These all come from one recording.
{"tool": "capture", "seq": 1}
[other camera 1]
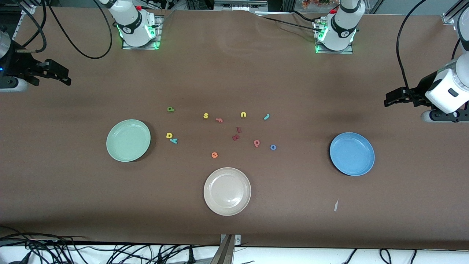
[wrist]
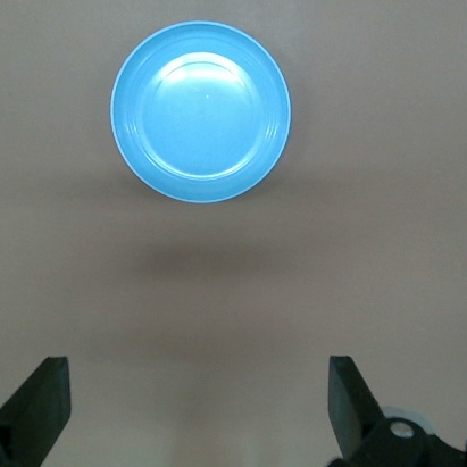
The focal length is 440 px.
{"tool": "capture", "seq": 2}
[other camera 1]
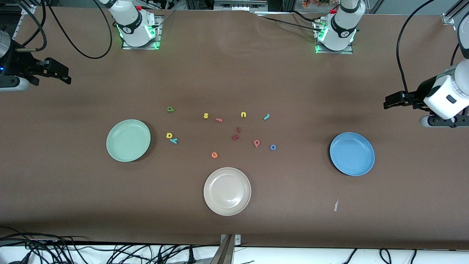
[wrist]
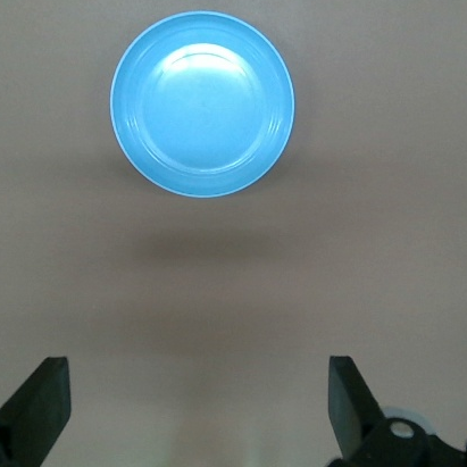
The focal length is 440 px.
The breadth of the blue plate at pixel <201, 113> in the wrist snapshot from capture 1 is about 19.8 cm.
